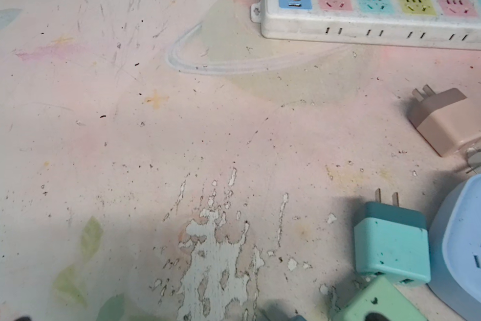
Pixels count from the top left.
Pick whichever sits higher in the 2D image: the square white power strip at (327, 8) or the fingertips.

the square white power strip at (327, 8)

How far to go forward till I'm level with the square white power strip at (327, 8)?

29.4 cm

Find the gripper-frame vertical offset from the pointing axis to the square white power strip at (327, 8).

up: 4.1 cm

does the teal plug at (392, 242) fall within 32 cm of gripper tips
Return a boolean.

true

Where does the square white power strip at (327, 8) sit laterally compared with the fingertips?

right: 13.4 cm

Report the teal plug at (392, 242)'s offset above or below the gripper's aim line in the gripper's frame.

down: 7.2 cm

